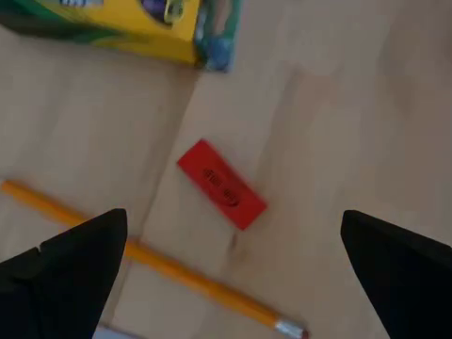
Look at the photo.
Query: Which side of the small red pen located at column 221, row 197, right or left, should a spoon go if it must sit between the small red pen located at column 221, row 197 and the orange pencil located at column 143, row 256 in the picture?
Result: left
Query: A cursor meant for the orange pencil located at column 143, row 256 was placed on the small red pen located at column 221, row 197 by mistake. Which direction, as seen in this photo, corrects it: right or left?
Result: left
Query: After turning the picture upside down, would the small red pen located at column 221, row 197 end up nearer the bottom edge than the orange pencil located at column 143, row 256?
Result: yes
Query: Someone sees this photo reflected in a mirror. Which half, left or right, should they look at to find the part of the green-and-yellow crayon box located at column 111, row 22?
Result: right
